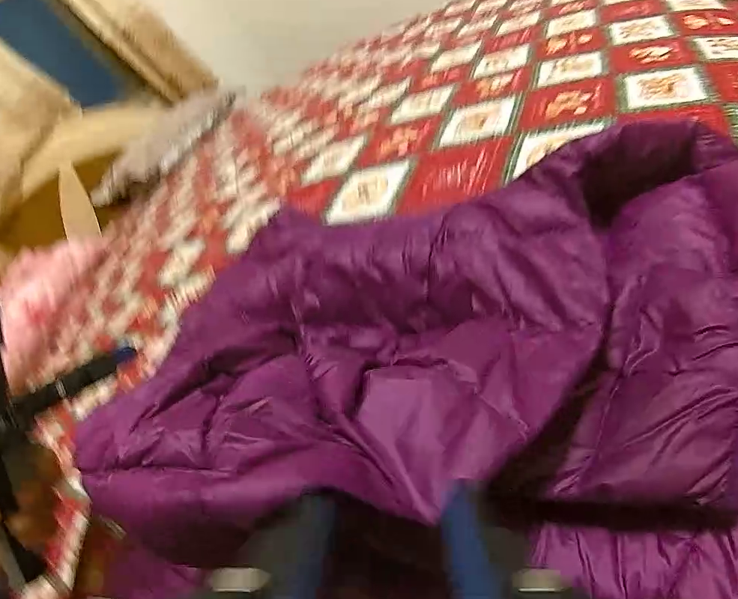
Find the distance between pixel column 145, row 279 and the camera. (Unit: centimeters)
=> 70.3 cm
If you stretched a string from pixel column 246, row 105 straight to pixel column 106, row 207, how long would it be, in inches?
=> 25.7 in
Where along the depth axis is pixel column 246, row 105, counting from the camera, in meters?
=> 1.400 m
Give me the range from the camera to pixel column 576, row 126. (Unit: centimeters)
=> 35.4 cm
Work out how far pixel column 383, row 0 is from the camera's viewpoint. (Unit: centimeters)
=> 175.6 cm
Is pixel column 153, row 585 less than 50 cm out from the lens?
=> yes
